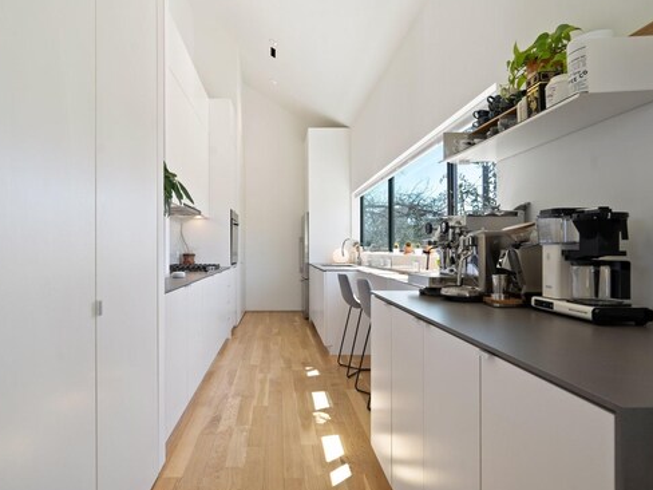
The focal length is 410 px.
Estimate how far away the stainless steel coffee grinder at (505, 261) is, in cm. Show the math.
Edges: (525, 223), (525, 301)
Physical size ≈ 32.3 cm
Apparent size = 301 − 223 = 78 px
Distance = focal length × physical size ÷ apparent size = 410 × 32.3 ÷ 78 = 169.8 cm
